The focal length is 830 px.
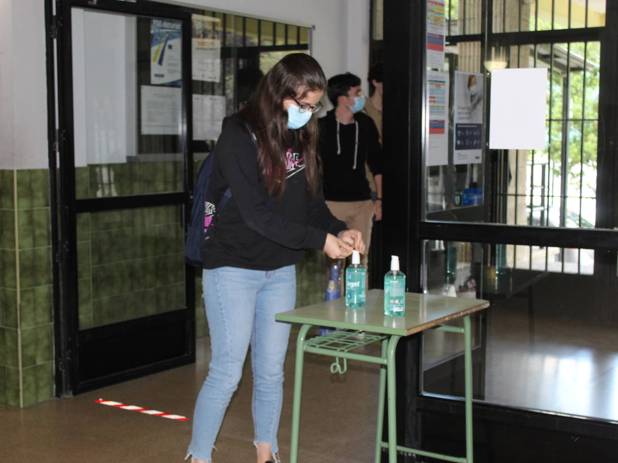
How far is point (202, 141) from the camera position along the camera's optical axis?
526 centimetres

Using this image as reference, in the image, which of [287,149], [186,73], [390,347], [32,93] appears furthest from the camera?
[186,73]

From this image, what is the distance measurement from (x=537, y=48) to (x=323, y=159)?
89.0 inches

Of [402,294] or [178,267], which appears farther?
[178,267]

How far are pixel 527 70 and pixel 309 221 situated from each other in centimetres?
93

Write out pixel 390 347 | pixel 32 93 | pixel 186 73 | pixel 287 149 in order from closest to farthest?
1. pixel 390 347
2. pixel 287 149
3. pixel 32 93
4. pixel 186 73

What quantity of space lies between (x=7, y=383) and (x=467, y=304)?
8.13 ft

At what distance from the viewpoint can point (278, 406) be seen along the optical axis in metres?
2.98

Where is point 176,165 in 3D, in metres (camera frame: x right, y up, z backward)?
(-0.76, 0.38, -4.77)

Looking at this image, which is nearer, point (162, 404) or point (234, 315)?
point (234, 315)

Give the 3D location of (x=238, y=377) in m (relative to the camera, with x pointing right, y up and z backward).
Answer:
(-0.24, -0.51, -2.86)

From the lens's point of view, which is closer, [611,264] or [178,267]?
[611,264]

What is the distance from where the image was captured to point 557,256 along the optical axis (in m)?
2.91

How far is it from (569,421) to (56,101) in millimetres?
2742

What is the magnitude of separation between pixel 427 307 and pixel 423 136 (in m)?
0.76

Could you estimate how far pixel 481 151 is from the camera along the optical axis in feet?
10.0

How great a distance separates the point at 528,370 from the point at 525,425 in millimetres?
204

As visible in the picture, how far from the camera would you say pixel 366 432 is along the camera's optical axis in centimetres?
364

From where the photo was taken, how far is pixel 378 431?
9.83ft

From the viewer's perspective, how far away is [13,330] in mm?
3996

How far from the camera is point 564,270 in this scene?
9.60ft

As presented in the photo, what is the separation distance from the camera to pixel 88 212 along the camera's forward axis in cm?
427

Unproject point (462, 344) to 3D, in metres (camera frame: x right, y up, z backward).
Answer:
(0.61, -0.45, -3.32)
